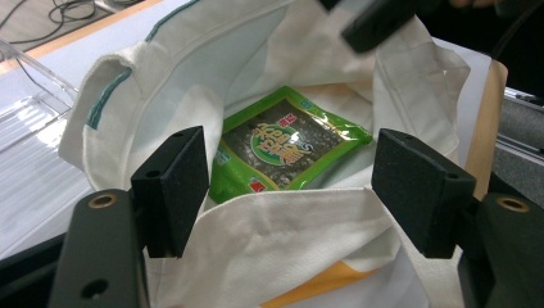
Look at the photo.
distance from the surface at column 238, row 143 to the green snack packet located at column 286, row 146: 1.8 inches
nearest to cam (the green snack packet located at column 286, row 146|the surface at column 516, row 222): The surface at column 516, row 222
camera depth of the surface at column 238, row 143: 10.2 inches
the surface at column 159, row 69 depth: 6.9 inches
